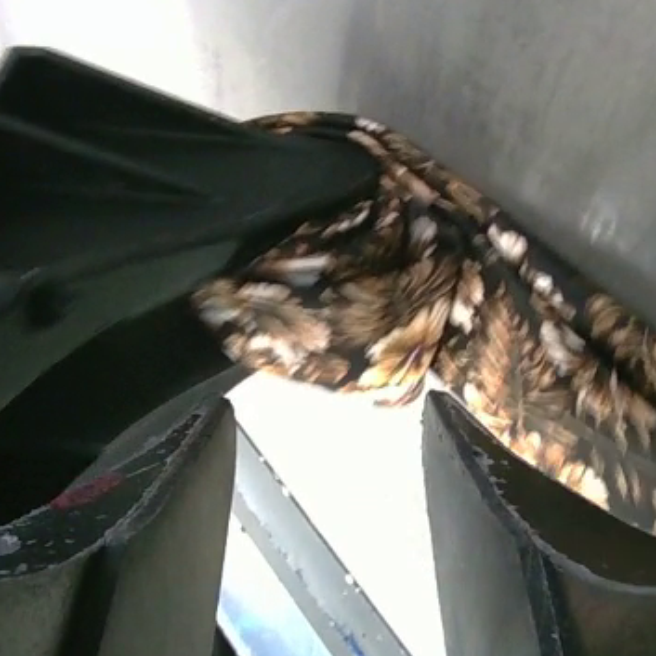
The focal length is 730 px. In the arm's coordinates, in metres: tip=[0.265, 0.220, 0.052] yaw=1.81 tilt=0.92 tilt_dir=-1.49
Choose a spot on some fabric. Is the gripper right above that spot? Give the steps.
Fabric: at (398, 290)
Where the gripper would land: (363, 385)
Offset right in the picture ~ -0.003 m
Offset up in the picture ~ 0.019 m
Picture right, in the arm's axes = (cos(yaw), sin(yaw)) = (cos(1.81), sin(1.81)) = (-0.237, 0.972)
Picture up, in the arm's axes = (-sin(yaw), cos(yaw)) = (-0.972, -0.237)
Move = offset right * picture right + offset up * picture up = -0.003 * (-0.237, 0.972) + 0.019 * (-0.972, -0.237) = (-0.018, -0.007) m
Target = tip + move = (0.265, 0.220) + (-0.018, -0.007) = (0.247, 0.213) m
Length of the move = sqrt((-0.018)**2 + (-0.007)**2) = 0.019 m
Lined up (within 0.02 m)? 0.019 < 0.02, so yes
